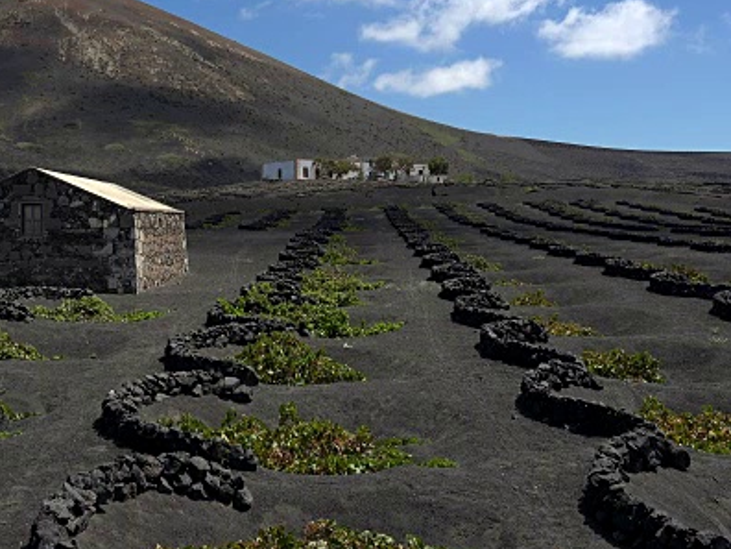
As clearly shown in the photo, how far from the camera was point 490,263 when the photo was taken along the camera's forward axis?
146 feet

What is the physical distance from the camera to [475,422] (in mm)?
16753

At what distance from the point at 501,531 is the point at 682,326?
662 inches

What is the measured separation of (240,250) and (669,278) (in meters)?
26.3

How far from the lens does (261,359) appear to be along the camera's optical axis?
20.5 metres

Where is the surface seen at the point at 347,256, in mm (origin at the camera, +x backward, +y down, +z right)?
(-48426, -963, -932)

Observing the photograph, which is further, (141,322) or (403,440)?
(141,322)

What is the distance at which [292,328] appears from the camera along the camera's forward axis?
24.8 meters

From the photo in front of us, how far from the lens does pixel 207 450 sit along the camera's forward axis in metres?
13.2

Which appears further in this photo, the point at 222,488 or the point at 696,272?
the point at 696,272

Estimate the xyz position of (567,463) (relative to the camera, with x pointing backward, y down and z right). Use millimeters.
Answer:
(-14212, 2803, 2994)

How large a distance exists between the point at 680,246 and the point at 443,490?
42.3 meters

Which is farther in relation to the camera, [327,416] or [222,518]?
[327,416]

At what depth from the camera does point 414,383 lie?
19.2m

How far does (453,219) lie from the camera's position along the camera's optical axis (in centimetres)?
7830

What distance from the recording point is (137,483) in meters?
11.4

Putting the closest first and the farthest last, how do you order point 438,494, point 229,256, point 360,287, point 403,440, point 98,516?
1. point 98,516
2. point 438,494
3. point 403,440
4. point 360,287
5. point 229,256

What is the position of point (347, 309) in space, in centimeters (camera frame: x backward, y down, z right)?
(-2965, 112, -57)

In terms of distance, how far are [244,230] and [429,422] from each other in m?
52.4

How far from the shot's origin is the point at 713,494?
12909 millimetres

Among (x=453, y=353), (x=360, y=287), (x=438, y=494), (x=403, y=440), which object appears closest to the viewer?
(x=438, y=494)

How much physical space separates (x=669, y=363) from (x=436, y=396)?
22.7 ft

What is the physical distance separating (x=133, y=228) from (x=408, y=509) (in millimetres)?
22375
